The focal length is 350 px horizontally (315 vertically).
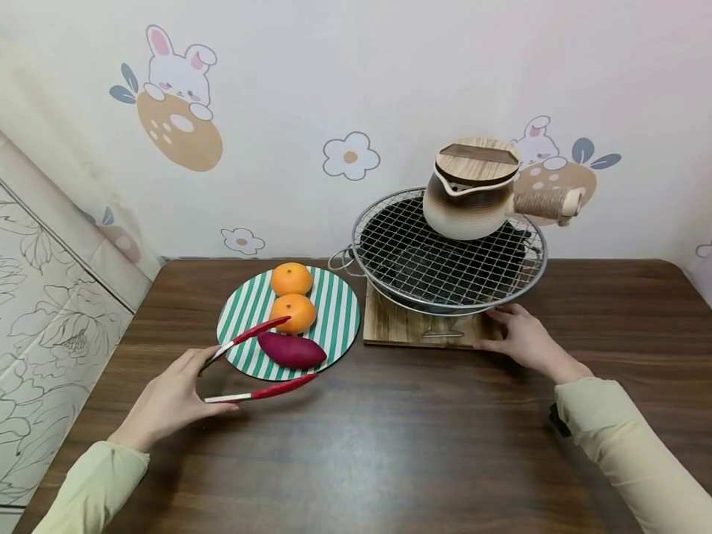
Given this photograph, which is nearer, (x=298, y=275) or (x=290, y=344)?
(x=290, y=344)

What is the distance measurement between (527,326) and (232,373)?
445 millimetres

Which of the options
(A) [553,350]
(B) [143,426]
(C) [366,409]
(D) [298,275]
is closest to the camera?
(B) [143,426]

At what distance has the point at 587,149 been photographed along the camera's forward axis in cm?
49.6

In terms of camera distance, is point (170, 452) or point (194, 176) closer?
point (170, 452)

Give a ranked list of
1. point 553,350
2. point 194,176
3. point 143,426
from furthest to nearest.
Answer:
point 194,176 → point 553,350 → point 143,426

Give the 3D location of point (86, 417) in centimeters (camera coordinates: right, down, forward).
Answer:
(-41.9, 26.0, 51.8)

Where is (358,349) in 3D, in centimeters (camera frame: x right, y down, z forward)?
(0.4, 15.0, 56.3)

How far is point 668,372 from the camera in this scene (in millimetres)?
521

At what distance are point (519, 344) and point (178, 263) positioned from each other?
0.653 metres

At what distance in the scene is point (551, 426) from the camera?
47.4 centimetres

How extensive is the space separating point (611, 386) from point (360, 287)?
0.378 meters

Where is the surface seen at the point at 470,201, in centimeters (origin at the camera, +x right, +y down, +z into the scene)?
(14.1, -9.0, 43.5)

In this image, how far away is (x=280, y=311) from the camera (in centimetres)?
55.3

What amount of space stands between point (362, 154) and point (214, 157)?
0.729 ft

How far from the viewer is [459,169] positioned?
0.417m

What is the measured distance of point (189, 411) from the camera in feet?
1.372

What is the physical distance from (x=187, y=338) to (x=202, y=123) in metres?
0.389

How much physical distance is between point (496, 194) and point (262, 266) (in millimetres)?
460

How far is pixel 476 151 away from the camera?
1.383 ft

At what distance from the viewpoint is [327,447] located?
1.544 ft

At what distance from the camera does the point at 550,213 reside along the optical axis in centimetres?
41.9

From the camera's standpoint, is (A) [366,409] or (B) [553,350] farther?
(A) [366,409]
